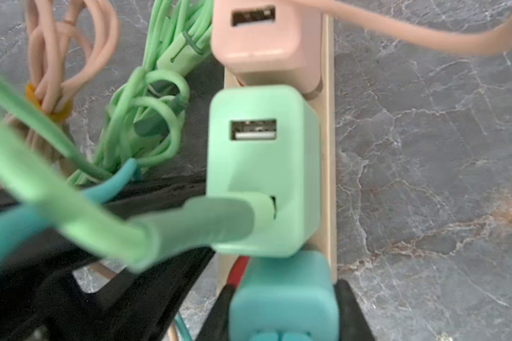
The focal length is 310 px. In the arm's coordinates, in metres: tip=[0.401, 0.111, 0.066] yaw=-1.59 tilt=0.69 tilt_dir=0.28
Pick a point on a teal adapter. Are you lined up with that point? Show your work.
Teal adapter: at (262, 119)
Spot straight below the gripper: (281, 305)
Offset right in the picture ≈ 0.000 m
Offset up in the picture ≈ 0.048 m
Picture right, in the arm's axes = (cos(yaw), sin(yaw)) = (cos(-1.59), sin(-1.59)) = (-0.019, -1.000)
Picture up, in the arm's axes = (-sin(yaw), cos(yaw)) = (1.000, -0.019)
Move = offset right × picture right + offset up × picture up = 0.000 × (-0.019, -1.000) + 0.048 × (1.000, -0.019) = (0.048, -0.001) m
Goal = tip + move = (0.401, 0.111) + (0.048, -0.001) = (0.449, 0.110) m
Length of the move = √(0.048² + (-0.001)²) = 0.048 m
Lined up (within 0.02 m)? 0.048 ≥ 0.02, so no
